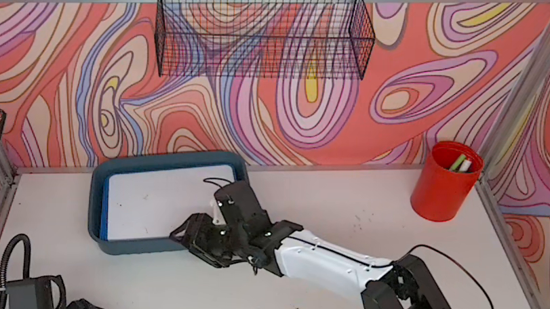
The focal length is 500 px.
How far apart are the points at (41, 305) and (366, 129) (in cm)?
83.9
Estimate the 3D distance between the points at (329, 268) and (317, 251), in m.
0.037
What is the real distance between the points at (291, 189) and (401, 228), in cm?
27.0
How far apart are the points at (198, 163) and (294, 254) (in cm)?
55.3
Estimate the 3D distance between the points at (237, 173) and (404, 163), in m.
0.442
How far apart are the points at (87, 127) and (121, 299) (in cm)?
41.6
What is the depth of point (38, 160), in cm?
124.6
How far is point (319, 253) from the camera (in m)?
0.686
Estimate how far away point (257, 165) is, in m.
1.269
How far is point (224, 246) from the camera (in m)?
0.854
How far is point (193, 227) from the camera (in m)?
0.891
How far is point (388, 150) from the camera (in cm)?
123.3
